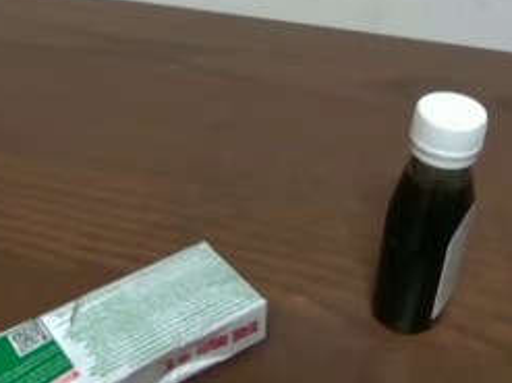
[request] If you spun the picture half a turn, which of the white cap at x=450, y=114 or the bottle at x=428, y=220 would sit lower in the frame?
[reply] The white cap.
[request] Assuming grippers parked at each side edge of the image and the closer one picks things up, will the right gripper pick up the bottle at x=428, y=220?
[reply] Yes.
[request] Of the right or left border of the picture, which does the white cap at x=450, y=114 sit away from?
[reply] Left.
